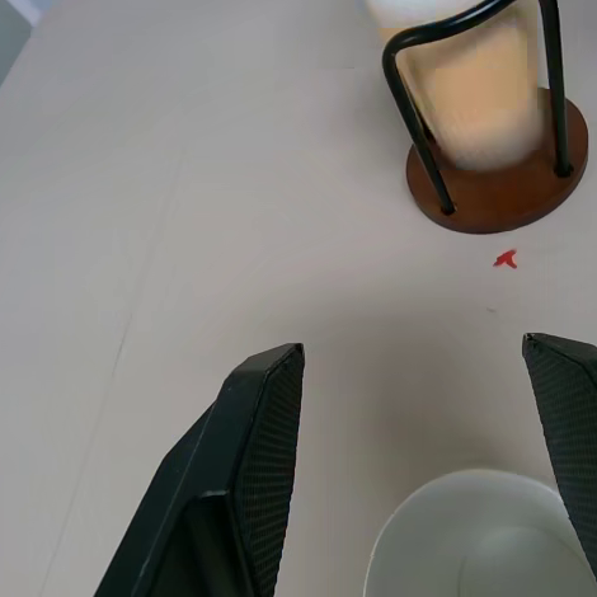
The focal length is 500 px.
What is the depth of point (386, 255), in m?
0.285
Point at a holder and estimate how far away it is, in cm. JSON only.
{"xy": [502, 200], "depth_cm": 26.6}
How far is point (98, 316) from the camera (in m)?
0.356
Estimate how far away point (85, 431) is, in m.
0.317
